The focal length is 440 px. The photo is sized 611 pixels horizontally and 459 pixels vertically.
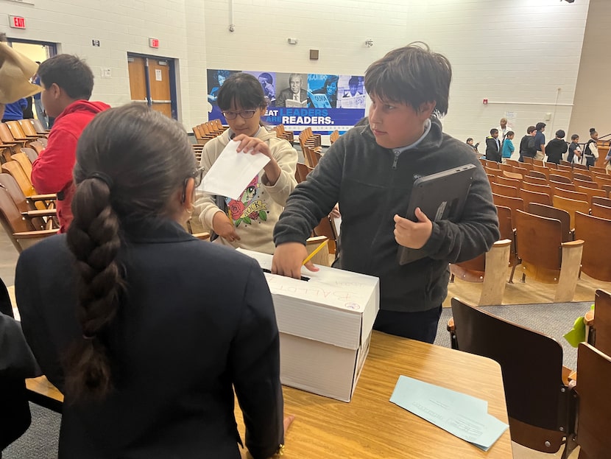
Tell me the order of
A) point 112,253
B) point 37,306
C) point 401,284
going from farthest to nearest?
point 401,284, point 37,306, point 112,253

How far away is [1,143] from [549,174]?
24.3 feet

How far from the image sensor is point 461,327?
1.52 m

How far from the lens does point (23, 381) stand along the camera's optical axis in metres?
0.97

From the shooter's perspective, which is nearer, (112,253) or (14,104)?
(112,253)

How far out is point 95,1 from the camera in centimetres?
690

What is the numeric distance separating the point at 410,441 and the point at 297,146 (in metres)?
10.9

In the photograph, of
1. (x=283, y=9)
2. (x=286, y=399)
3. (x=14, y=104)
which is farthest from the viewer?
(x=283, y=9)

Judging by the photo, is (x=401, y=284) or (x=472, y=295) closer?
(x=401, y=284)

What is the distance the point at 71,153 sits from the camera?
1.87 metres

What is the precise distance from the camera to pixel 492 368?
1.14m

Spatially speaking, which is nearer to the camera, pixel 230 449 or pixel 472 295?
pixel 230 449

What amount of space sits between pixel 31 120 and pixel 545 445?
24.3 feet

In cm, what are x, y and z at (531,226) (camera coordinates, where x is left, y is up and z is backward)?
(-161, 2, -311)

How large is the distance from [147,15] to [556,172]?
25.5ft

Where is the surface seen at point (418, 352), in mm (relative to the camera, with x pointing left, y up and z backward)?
(-306, -333, -1178)

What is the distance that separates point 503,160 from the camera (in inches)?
411

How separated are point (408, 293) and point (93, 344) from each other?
85cm

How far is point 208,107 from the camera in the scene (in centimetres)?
1038

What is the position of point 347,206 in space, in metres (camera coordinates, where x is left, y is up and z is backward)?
(-0.12, 0.07, -1.26)

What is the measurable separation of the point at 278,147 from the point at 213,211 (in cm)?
36

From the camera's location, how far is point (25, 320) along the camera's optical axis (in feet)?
2.37

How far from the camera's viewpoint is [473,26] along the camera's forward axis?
11.2m
